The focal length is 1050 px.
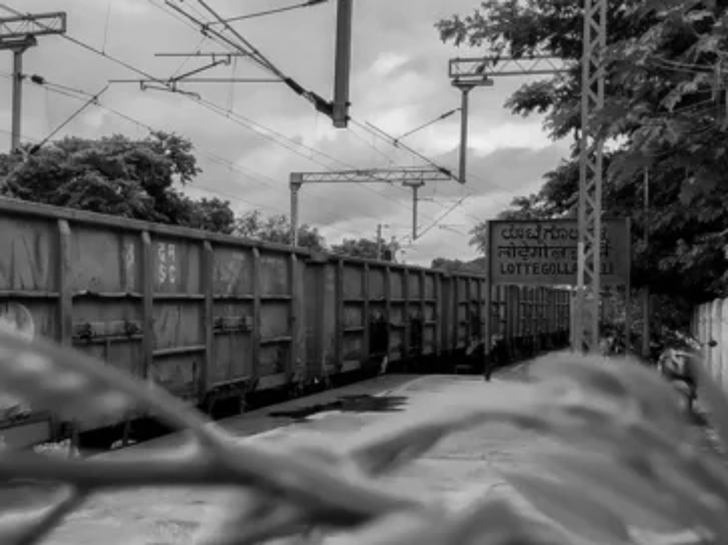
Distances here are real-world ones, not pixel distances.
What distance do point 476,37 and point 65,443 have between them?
9156 mm

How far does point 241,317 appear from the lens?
11.2m

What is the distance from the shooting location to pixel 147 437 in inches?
346

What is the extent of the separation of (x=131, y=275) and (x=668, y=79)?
4698 millimetres

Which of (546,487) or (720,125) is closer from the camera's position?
(546,487)

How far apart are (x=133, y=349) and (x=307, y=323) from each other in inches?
194

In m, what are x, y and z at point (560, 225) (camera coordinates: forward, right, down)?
(13.79, 2.58, -0.62)

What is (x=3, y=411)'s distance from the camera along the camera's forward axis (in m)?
6.38

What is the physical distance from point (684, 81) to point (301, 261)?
25.6ft

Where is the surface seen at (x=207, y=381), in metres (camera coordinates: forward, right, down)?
(10.21, -1.53, 1.07)

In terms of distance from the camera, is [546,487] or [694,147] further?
[694,147]

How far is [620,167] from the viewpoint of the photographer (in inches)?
216

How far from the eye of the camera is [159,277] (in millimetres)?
9304

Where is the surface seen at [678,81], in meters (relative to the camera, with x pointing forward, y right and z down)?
(6.11, 1.83, -1.11)

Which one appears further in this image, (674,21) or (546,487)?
(674,21)

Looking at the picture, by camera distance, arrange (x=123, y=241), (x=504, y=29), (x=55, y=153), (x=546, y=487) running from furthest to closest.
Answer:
1. (x=55, y=153)
2. (x=504, y=29)
3. (x=123, y=241)
4. (x=546, y=487)

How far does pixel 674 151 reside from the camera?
19.4 feet

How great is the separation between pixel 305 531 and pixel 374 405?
454 inches

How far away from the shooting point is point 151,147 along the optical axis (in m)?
29.3

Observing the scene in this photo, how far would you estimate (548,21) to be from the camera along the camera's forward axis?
563 inches

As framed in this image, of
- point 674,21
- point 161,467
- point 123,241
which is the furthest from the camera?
point 123,241

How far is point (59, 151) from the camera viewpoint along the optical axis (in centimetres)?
2794

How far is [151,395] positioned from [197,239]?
10.1m
